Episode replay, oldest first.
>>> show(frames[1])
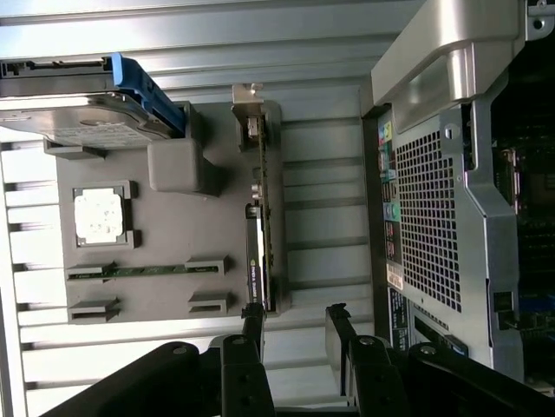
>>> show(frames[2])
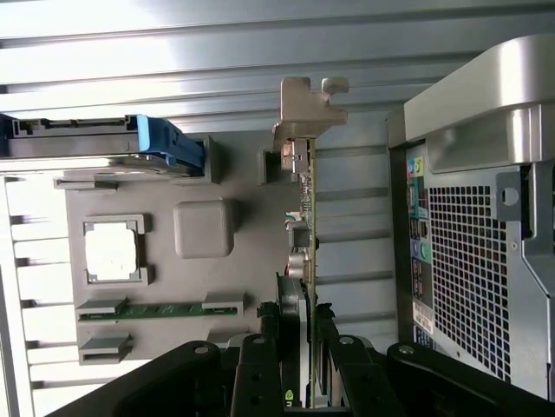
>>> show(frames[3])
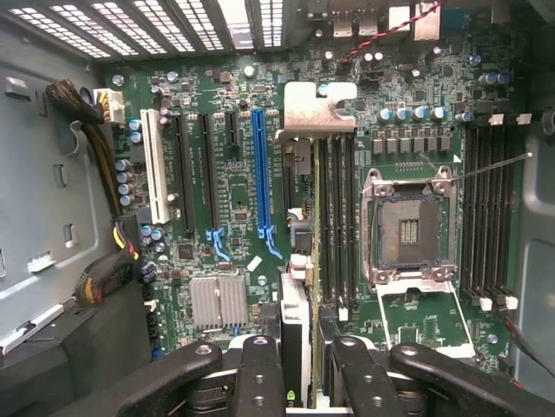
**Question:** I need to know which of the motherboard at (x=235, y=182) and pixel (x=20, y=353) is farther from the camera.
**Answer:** the motherboard at (x=235, y=182)

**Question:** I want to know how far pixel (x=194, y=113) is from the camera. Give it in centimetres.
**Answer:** 26.3 cm

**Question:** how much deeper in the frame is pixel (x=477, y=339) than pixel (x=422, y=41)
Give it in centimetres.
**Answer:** 6.4 cm

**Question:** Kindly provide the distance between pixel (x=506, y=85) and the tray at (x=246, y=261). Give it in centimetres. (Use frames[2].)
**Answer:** 23.5 cm

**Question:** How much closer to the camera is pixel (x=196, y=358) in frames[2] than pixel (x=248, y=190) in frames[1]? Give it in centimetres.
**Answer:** 23.7 cm

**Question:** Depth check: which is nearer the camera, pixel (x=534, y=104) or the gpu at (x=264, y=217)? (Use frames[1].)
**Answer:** the gpu at (x=264, y=217)

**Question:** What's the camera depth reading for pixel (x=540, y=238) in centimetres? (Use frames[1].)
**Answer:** 32.2 cm

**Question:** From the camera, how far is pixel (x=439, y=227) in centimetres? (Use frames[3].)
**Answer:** 27.5 cm

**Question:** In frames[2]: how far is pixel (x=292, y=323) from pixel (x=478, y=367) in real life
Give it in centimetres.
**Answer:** 15.3 cm

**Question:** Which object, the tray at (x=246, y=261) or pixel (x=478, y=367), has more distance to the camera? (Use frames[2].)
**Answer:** the tray at (x=246, y=261)

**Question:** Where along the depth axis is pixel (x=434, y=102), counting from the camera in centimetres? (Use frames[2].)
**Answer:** 21.8 cm

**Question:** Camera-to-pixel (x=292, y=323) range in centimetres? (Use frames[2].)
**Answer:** 13.9 cm

